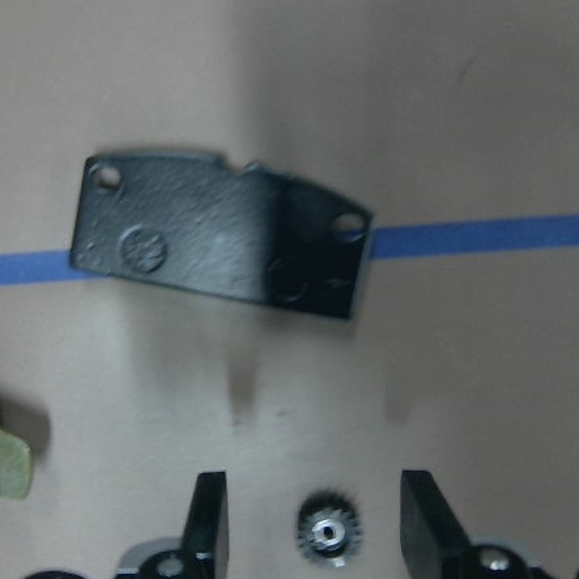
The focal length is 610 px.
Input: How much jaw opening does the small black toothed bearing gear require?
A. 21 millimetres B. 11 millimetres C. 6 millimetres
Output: A
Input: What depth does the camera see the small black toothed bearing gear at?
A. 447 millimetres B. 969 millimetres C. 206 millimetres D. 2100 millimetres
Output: C
